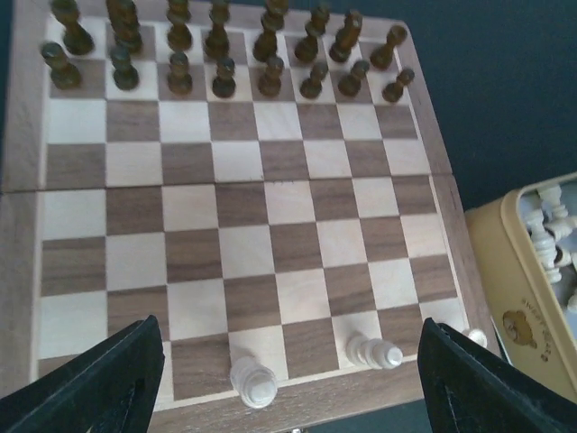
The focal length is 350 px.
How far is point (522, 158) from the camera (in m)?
0.321
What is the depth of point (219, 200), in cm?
21.4
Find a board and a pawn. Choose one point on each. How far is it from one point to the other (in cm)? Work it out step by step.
Board: pixel (273, 225), depth ≈ 21.8 cm
Pawn: pixel (65, 74), depth ≈ 20.3 cm
Offset across the image ≈ 14.9 cm
Depth offset = 21.8 - 20.3 = 1.5 cm
Straight-line distance = √(offset across the image² + depth offset²) = √(14.9² + 1.5²) = 15.0 cm
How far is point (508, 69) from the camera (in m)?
0.352
